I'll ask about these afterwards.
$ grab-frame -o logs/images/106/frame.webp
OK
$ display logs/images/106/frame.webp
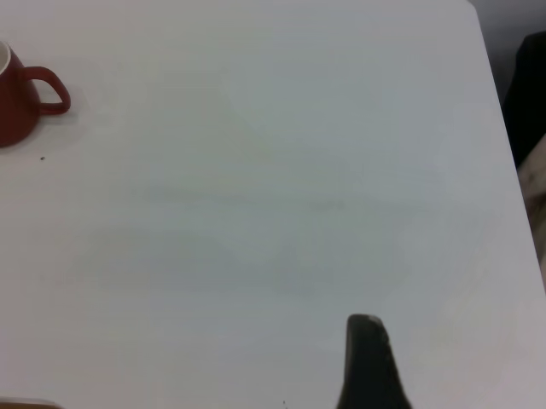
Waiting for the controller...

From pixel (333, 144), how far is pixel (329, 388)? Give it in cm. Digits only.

24.7

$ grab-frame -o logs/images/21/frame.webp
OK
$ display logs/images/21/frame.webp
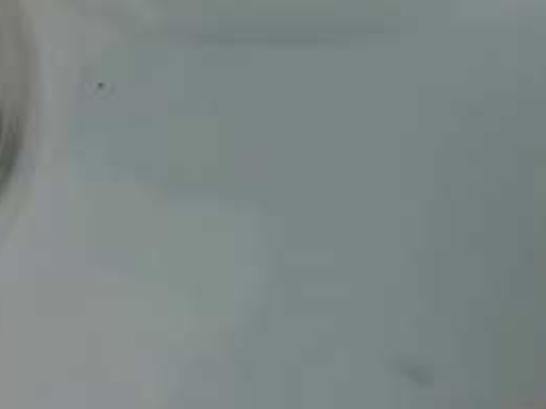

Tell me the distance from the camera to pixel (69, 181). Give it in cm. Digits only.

17.9

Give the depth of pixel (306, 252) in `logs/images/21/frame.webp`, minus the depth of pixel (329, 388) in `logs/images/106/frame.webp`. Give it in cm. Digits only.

-25.5

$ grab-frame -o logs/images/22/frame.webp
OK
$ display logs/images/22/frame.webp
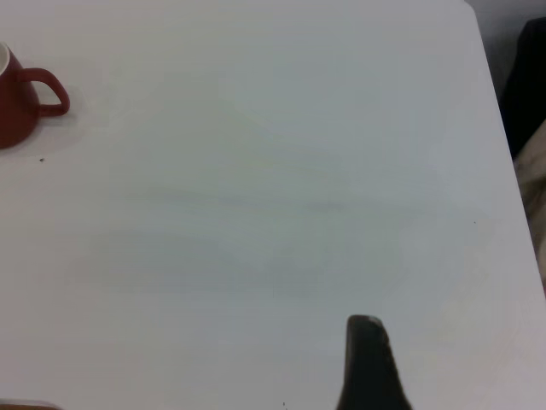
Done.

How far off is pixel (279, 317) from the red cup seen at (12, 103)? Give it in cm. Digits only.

30.8

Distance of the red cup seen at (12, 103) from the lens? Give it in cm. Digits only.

47.5

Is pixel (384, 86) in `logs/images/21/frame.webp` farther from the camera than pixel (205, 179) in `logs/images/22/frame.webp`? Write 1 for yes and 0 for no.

0

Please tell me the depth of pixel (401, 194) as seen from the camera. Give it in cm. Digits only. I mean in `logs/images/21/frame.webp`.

16.0

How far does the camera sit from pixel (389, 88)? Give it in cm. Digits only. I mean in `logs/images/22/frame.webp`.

58.9

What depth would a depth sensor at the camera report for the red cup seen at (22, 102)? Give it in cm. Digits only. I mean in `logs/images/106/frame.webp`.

48.6

